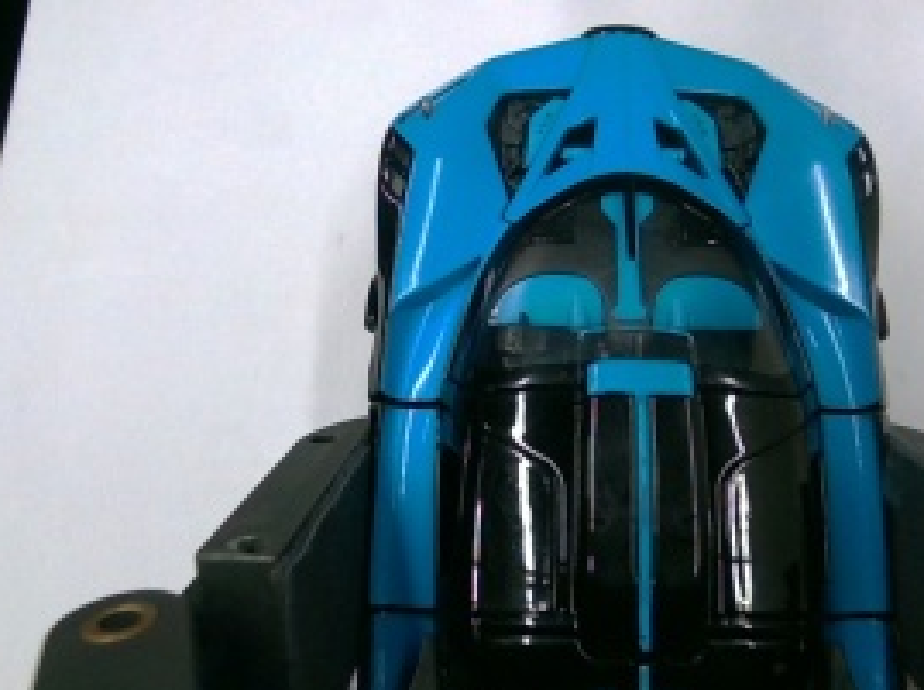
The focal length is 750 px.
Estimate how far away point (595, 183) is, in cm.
8.9
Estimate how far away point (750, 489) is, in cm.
7.9
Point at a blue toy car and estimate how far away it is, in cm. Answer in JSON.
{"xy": [630, 578], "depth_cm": 7.5}
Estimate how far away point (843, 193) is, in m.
0.09
